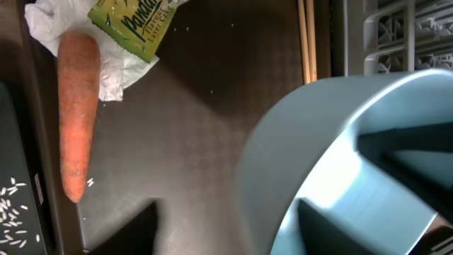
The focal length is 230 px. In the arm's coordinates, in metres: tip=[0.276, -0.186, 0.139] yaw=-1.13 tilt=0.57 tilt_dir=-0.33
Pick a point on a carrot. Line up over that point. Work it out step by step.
Carrot: pixel (79, 59)
Going straight down, the gripper lands at: (166, 153)
Gap right in the picture ~ -0.068 m
Gap up in the picture ~ 0.079 m
Picture right, in the arm's axes = (cos(yaw), sin(yaw)) = (cos(-1.13), sin(-1.13)) = (0.427, -0.904)
Picture up, in the arm's axes = (-sin(yaw), cos(yaw)) = (0.904, 0.427)
Move = gap right * picture right + gap up * picture up = -0.068 * (0.427, -0.904) + 0.079 * (0.904, 0.427) = (0.042, 0.095) m
Goal = tip + move = (0.276, -0.186) + (0.042, 0.095) = (0.318, -0.091) m
Distance to move = sqrt(0.042**2 + 0.095**2) = 0.104 m
Lined up before moving (within 0.02 m)? 0.104 >= 0.02, so no
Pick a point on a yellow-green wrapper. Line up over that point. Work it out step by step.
Yellow-green wrapper: pixel (134, 20)
Going straight down, the gripper lands at: (166, 153)
Gap right in the picture ~ -0.029 m
Gap up in the picture ~ 0.117 m
Picture right, in the arm's axes = (cos(yaw), sin(yaw)) = (cos(-1.13), sin(-1.13)) = (0.427, -0.904)
Picture up, in the arm's axes = (-sin(yaw), cos(yaw)) = (0.904, 0.427)
Move = gap right * picture right + gap up * picture up = -0.029 * (0.427, -0.904) + 0.117 * (0.904, 0.427) = (0.093, 0.076) m
Goal = tip + move = (0.276, -0.186) + (0.093, 0.076) = (0.369, -0.110) m
Distance to move = sqrt(0.093**2 + 0.076**2) = 0.120 m
Lined up before moving (within 0.02 m)? 0.120 >= 0.02, so no
